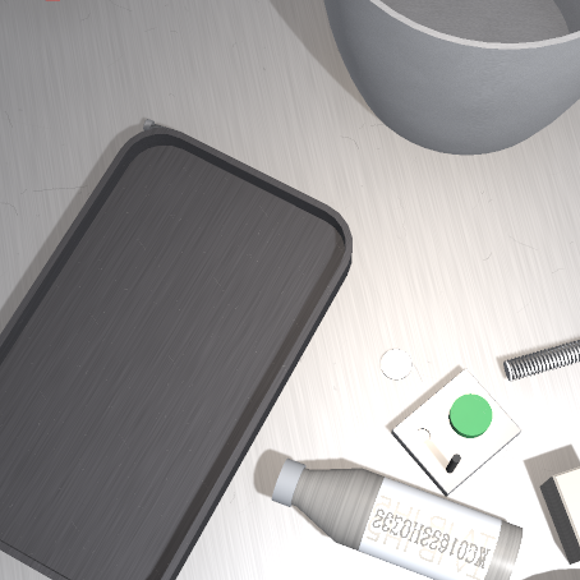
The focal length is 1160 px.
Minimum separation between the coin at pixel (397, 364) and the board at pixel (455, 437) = 0.024 m
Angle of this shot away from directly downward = 18°
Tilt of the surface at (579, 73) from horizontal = 87°
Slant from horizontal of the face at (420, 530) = 6°
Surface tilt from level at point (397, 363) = 0°
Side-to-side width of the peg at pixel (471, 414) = 0.029 m
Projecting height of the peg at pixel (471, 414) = 0.010 m
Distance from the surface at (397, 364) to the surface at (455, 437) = 0.068 m
